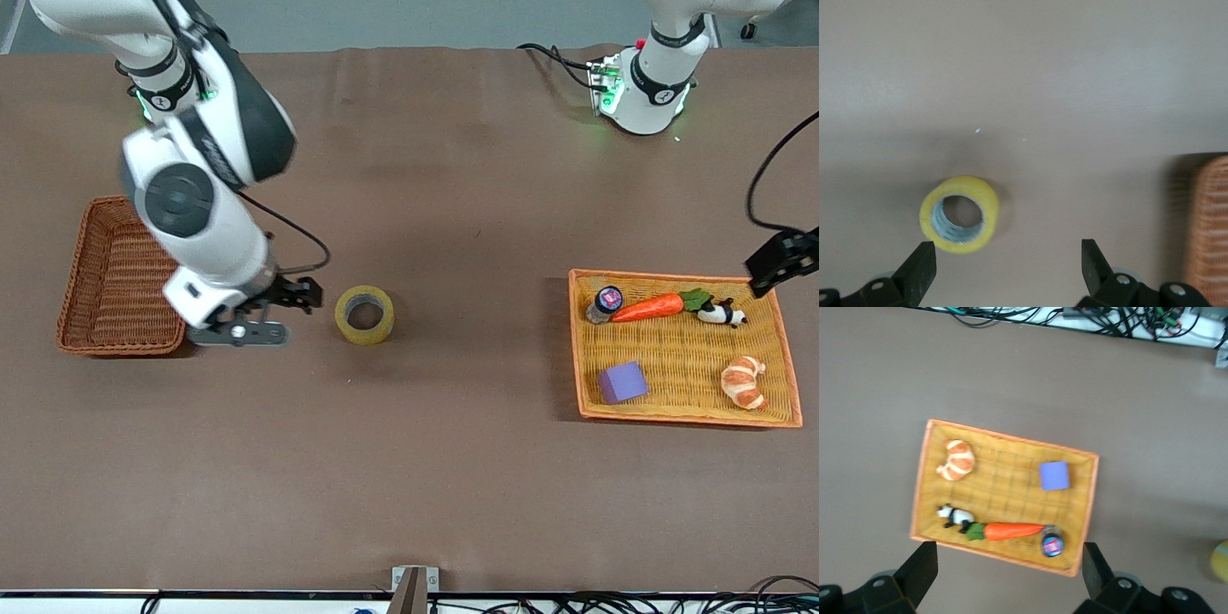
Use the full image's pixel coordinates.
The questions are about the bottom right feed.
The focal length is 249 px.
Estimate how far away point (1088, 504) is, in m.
0.547
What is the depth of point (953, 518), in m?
0.599
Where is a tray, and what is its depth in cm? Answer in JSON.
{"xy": [922, 479], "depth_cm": 57.2}
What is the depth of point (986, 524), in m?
0.621
